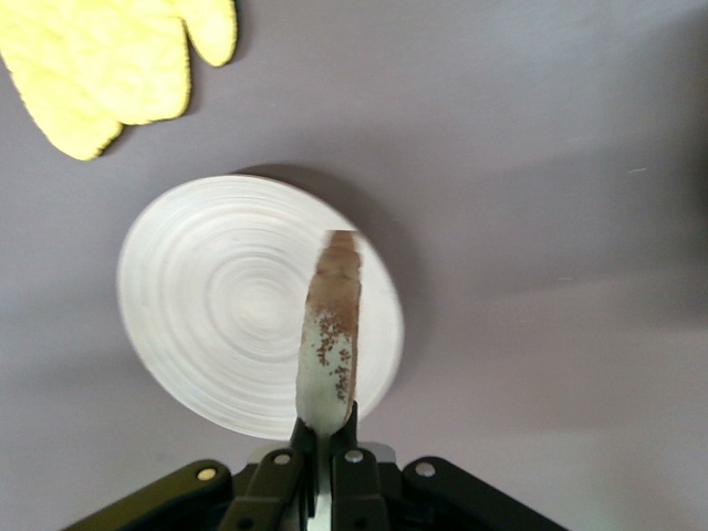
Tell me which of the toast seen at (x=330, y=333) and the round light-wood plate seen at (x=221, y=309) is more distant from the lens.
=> The round light-wood plate.
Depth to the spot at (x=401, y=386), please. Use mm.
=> 486 mm.
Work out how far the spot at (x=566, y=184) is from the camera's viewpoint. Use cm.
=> 37.1 cm.
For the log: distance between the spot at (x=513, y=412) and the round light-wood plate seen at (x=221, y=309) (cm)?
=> 34.1 cm.
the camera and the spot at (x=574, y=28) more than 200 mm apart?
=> Yes.
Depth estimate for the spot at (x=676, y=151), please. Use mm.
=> 346 mm.
